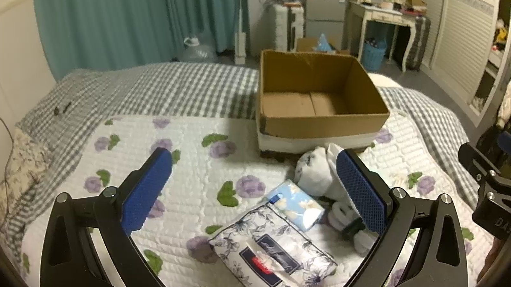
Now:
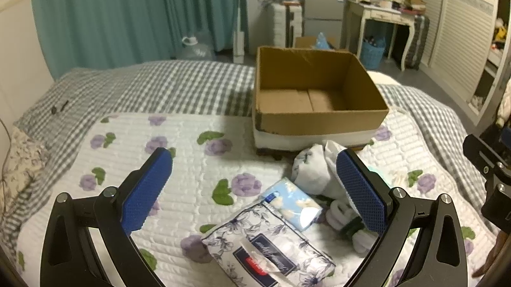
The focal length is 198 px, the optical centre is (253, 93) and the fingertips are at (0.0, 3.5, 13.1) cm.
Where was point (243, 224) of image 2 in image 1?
[248, 225]
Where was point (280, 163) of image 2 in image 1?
[283, 165]
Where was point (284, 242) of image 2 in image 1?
[288, 242]
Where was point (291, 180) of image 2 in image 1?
[294, 182]
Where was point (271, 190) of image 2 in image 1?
[275, 192]
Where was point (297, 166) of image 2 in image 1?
[300, 168]
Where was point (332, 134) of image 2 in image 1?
[334, 137]
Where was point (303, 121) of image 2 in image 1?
[305, 124]
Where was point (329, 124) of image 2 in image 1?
[331, 127]
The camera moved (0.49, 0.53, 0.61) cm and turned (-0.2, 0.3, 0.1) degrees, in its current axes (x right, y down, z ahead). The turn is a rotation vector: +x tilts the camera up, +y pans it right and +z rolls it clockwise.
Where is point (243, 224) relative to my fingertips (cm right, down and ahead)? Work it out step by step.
In image 1: (248, 225)
Lens distortion: too large to triangulate
Estimated depth ≈ 16.8 cm
Right of the camera ≈ -1.0 cm
Down from the camera ≈ 13.1 cm
Offset = (right, down, depth) - fingertips = (-1.0, 13.1, 16.8) - (0.0, 3.5, 13.1) = (-1.0, 9.6, 3.7) cm
Would the fingertips close on that exact spot? no
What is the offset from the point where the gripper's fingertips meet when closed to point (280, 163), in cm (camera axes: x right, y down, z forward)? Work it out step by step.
In image 1: (283, 165)
Lens distortion: small
With the camera's turn undone = (283, 165) rotated by (0.2, -0.3, -0.1) degrees = (282, 164)
Disparity in x = 282 - 280 = 2 px, too small to triangulate
Estimated depth ≈ 31.0 cm
Right of the camera ≈ 4.5 cm
Down from the camera ≈ 11.5 cm
Offset = (right, down, depth) - fingertips = (4.5, 11.5, 31.0) - (0.0, 3.5, 13.1) = (4.5, 8.0, 17.9) cm
Would the fingertips close on that exact spot? no
